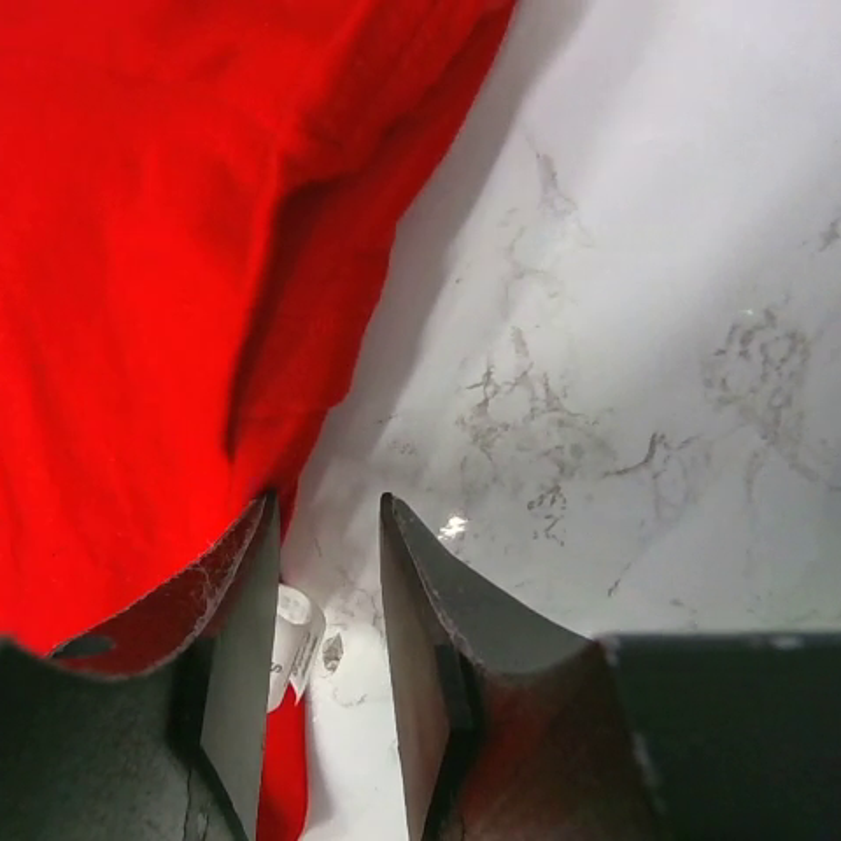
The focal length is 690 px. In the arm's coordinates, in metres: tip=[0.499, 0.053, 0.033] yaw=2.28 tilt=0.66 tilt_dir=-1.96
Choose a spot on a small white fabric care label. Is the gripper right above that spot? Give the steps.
Small white fabric care label: at (298, 629)
Spot straight below the gripper: (355, 486)
Offset right in the image ≈ -0.015 m
Offset up in the image ≈ -0.042 m
Image right, in the arm's axes = (cos(yaw), sin(yaw)) = (cos(2.28), sin(2.28)) = (-0.651, 0.759)
Image up, in the arm's axes = (-sin(yaw), cos(yaw)) = (-0.759, -0.651)
Move = offset right · image right + offset up · image up = -0.015 · (-0.651, 0.759) + (-0.042) · (-0.759, -0.651) = (0.042, 0.016) m
Goal = tip + move = (0.499, 0.053) + (0.042, 0.016) = (0.541, 0.069) m
Distance to move = √(0.042² + 0.016²) = 0.045 m
Lined up (within 0.02 m)? 0.045 ≥ 0.02, so no
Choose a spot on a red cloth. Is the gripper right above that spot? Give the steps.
Red cloth: at (84, 232)
Spot straight below the gripper: (355, 486)
Offset right in the image ≈ -0.066 m
Offset up in the image ≈ 0.060 m
Image right, in the arm's axes = (cos(yaw), sin(yaw)) = (cos(2.28), sin(2.28)) = (-0.651, 0.759)
Image up, in the arm's axes = (-sin(yaw), cos(yaw)) = (-0.759, -0.651)
Move = offset right · image right + offset up · image up = -0.066 · (-0.651, 0.759) + 0.060 · (-0.759, -0.651) = (-0.003, -0.089) m
Goal = tip + move = (0.499, 0.053) + (-0.003, -0.089) = (0.496, -0.036) m
Distance to move = √((-0.003)² + (-0.089)²) = 0.089 m
Lined up (within 0.02 m)? 0.089 ≥ 0.02, so no
